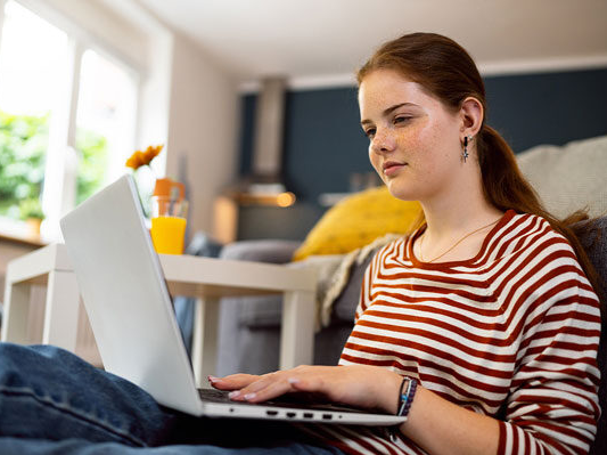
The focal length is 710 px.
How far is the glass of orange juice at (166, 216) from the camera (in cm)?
162.4
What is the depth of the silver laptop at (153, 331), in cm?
79.4
